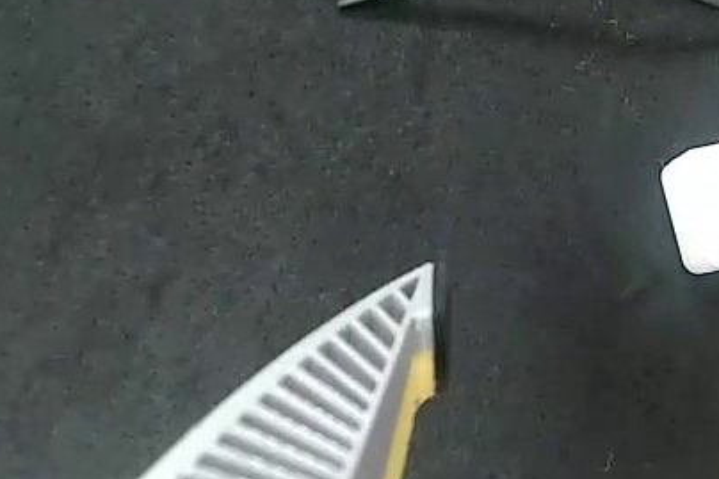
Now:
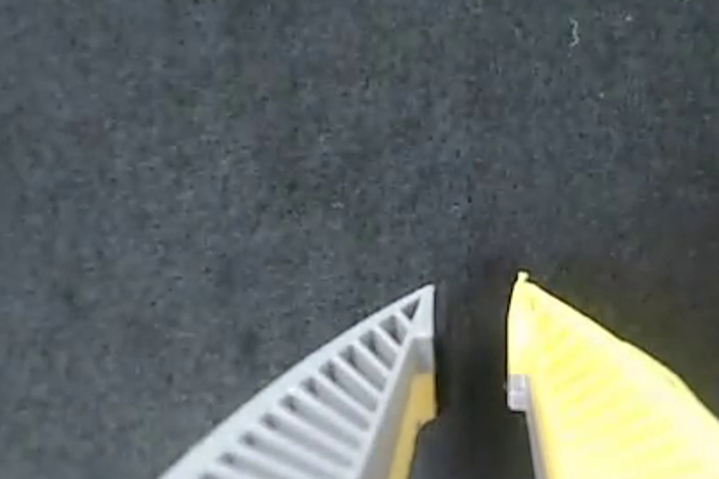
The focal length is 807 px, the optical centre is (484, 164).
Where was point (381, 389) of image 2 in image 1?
on the gripper
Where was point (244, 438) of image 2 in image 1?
on the gripper
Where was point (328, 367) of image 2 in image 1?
on the gripper
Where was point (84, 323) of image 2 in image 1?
out of view
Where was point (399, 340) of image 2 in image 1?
on the gripper
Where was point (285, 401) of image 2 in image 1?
on the gripper
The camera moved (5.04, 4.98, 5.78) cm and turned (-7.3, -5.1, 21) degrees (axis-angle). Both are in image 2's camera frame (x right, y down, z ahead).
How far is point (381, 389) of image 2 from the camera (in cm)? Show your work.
In image 1: it moves with the camera, so can't triangulate
Depth by eye ≈ 10.5 cm
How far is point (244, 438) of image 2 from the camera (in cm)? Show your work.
In image 1: it moves with the camera, so can't triangulate
Depth by eye ≈ 9.2 cm
